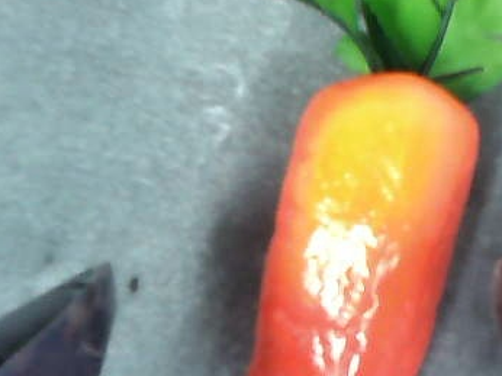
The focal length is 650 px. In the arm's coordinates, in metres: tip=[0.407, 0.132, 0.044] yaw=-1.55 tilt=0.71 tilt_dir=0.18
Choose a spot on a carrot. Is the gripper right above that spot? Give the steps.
Carrot: pixel (360, 259)
Where the gripper would land: (307, 279)
Offset right in the image ≈ 0.011 m
Offset up in the image ≈ 0.003 m
Image right, in the arm's axes = (cos(yaw), sin(yaw)) = (cos(-1.55), sin(-1.55)) = (0.021, -1.000)
Image up, in the arm's axes = (-sin(yaw), cos(yaw)) = (1.000, 0.021)
Move = offset right * image right + offset up * image up = 0.011 * (0.021, -1.000) + 0.003 * (1.000, 0.021) = (0.003, -0.011) m
Goal = tip + move = (0.407, 0.132) + (0.003, -0.011) = (0.410, 0.121) m
Length of the move = sqrt(0.003^2 + (-0.011)^2) = 0.011 m
Lined up (within 0.02 m)? 0.011 < 0.02, so yes
